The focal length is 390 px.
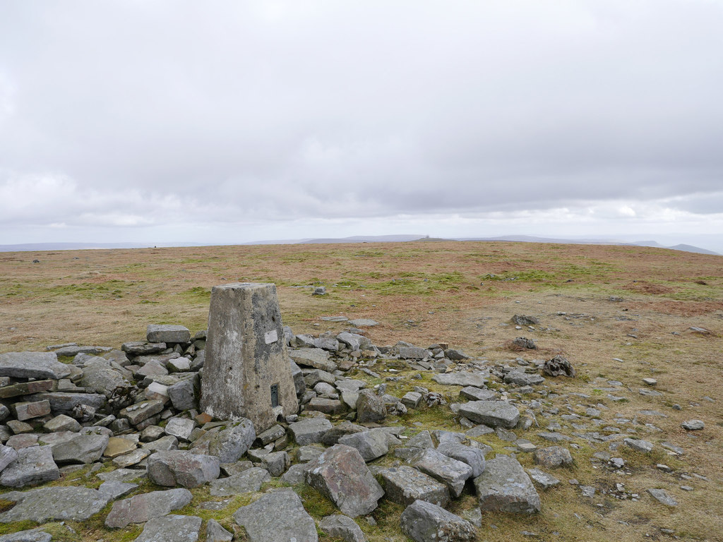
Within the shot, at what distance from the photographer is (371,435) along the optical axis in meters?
5.45

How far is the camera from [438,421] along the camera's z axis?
21.9 ft

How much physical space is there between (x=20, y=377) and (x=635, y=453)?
30.9ft

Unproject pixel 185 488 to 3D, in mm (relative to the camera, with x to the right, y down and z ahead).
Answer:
(-2063, 2543, 4582)

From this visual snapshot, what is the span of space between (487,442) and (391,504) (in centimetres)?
218

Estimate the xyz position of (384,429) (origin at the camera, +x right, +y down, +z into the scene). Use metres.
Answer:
(0.35, 2.44, 6.02)

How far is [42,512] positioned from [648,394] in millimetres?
9586

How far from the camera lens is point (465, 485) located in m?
4.68

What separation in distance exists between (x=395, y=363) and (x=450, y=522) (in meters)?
5.68

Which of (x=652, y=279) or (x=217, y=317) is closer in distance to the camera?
(x=217, y=317)

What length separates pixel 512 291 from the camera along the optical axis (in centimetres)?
2152

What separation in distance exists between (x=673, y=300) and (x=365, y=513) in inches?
772

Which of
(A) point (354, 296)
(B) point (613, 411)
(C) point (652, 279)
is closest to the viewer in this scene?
(B) point (613, 411)

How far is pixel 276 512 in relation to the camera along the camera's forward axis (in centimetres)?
405

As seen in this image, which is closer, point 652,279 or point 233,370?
point 233,370

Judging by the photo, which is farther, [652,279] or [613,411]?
[652,279]

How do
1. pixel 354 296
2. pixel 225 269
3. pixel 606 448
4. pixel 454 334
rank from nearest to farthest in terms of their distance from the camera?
1. pixel 606 448
2. pixel 454 334
3. pixel 354 296
4. pixel 225 269

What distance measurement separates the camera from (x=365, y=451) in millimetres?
5191

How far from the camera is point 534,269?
101ft

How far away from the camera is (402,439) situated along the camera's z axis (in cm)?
583

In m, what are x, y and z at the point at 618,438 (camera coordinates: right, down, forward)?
(3.92, 2.55, 5.96)

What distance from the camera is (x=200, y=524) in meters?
3.84

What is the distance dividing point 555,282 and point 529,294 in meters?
5.00
